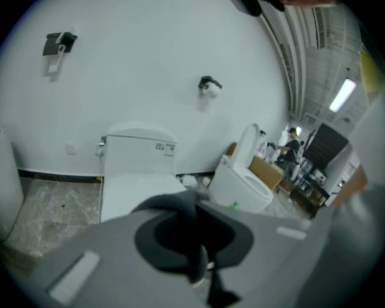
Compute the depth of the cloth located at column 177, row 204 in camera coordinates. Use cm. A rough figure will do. 8 centimetres
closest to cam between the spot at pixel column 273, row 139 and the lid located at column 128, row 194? The lid located at column 128, row 194
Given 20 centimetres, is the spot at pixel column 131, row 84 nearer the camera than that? No
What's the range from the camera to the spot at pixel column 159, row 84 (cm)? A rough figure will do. 54 centimetres
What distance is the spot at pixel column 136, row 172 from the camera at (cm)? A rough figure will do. 45 centimetres
